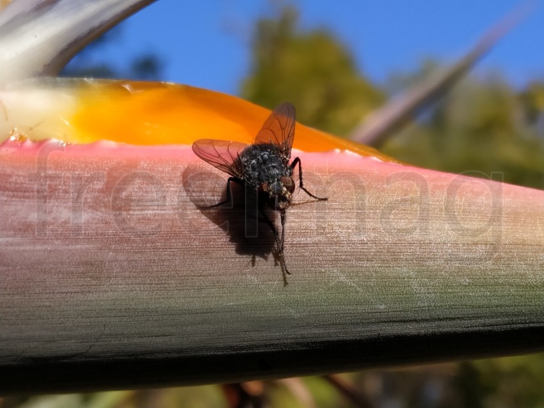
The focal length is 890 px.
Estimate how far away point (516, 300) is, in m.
0.049
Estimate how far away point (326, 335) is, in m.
0.050
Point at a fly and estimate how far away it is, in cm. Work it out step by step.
Location: (262, 165)
Edges: (251, 144), (290, 273)
Apparent size = √((290 - 251)² + (273 - 144)²) = 135 px
Real size ≈ 1.0 cm
Depth = focal length × real size / apparent size = 890 × 1.0 / 135 = 6.6 cm
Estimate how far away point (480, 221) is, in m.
0.053
